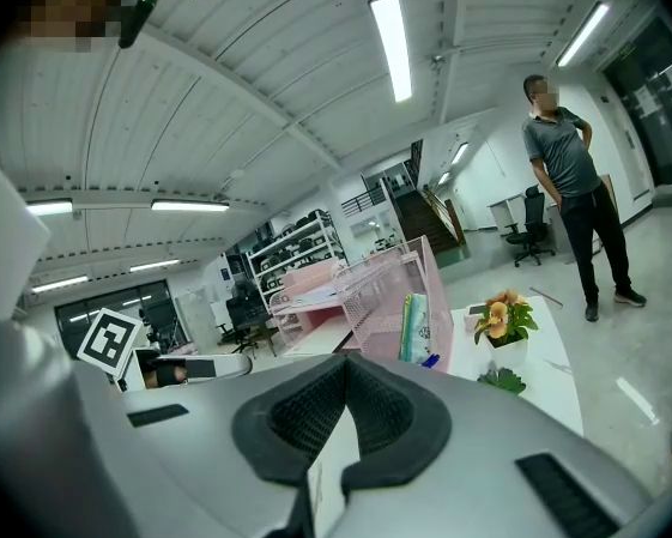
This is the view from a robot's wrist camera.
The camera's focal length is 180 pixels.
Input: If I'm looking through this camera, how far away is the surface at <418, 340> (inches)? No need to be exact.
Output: That's 13 in.
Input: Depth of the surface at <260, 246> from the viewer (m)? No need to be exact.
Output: Around 3.91 m.
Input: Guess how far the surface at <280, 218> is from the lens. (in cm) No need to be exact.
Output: Approximately 498 cm.
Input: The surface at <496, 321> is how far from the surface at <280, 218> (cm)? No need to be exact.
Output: 531 cm or so.
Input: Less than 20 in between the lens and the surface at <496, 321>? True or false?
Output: True
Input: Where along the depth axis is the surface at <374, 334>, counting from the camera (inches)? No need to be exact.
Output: It's about 12 in away.
